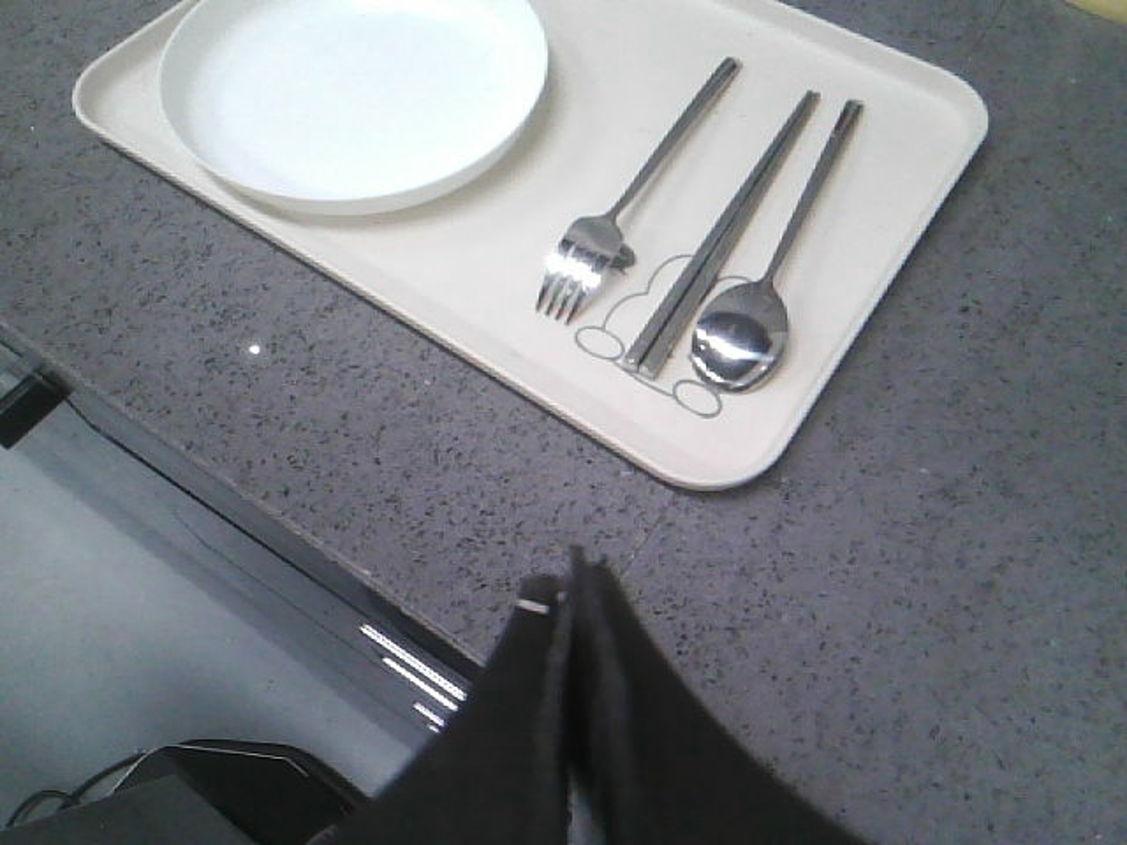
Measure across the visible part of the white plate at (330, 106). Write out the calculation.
True size ≈ 17.2 cm
Edges: (162, 107), (532, 107)
Apparent size = 532 − 162 = 370 px
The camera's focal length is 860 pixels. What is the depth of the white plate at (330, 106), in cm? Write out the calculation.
Depth = focal length × true size ÷ apparent size = 860 × 17.2 ÷ 370 = 40.0 cm
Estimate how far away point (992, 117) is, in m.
0.43
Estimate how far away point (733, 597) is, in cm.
30.5
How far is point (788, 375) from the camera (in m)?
0.35
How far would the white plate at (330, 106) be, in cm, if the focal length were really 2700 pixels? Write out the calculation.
Depth = focal length × true size ÷ apparent size = 2700 × 17.2 ÷ 370 = 125.5 cm
